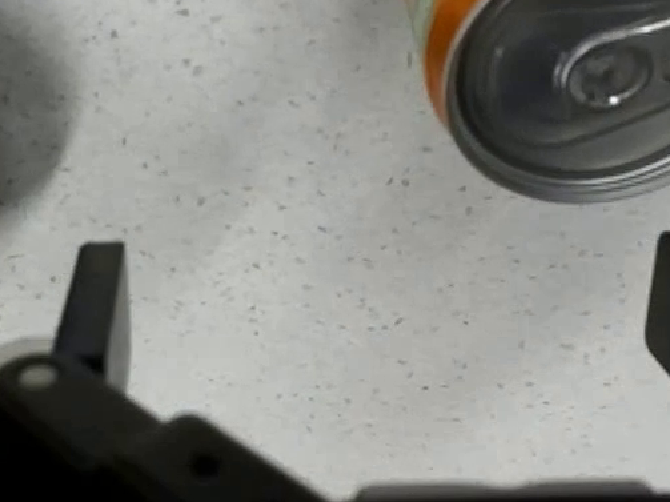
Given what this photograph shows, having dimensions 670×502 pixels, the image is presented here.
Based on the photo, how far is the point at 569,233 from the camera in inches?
13.09

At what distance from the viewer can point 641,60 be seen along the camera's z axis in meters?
0.163

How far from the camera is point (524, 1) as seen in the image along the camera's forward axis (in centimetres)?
15.4

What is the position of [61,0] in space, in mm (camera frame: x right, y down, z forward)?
(-76, -69, 258)

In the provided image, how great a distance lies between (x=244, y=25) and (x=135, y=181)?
0.221ft

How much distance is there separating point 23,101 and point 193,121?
0.170ft

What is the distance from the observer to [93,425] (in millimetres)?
101

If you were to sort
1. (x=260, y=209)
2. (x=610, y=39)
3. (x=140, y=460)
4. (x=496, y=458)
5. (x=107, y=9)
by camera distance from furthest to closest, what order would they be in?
(x=496, y=458), (x=260, y=209), (x=107, y=9), (x=610, y=39), (x=140, y=460)

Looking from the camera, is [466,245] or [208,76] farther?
[466,245]

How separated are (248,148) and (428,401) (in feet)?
0.464

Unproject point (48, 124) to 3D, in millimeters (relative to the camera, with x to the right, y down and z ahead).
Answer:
(-87, -38, 287)

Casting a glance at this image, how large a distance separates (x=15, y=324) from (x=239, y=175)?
0.109m

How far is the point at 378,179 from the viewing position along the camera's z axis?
1.019ft

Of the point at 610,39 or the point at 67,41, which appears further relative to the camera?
the point at 67,41

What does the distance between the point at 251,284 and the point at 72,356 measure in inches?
8.66

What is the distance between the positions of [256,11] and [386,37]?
3.8 cm

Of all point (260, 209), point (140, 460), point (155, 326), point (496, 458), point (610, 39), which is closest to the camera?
point (140, 460)

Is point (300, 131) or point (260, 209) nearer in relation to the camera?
point (300, 131)

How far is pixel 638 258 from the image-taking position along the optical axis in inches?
13.46

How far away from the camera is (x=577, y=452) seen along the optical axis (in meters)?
0.417

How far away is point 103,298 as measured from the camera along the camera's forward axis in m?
0.135

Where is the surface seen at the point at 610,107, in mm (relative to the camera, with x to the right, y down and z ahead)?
(45, -24, 169)

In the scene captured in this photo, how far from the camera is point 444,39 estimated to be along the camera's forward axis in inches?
6.28
